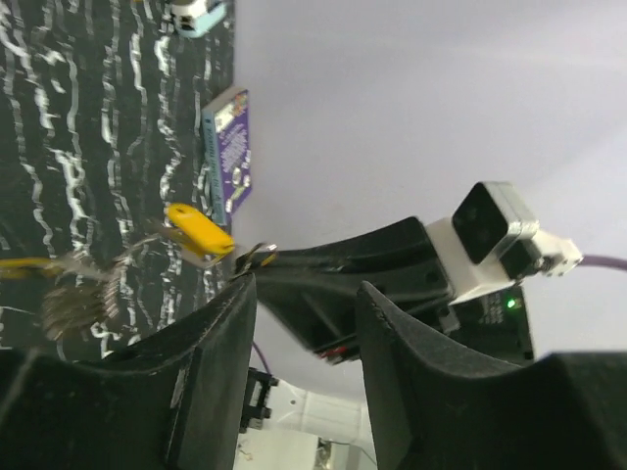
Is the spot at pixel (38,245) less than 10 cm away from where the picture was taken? no
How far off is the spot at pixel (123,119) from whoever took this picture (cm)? 37.9
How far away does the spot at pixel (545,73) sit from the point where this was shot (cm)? 61.1
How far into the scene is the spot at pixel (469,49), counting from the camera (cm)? 62.1
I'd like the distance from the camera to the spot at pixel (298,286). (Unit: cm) 21.7
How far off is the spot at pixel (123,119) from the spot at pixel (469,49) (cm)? 54.4
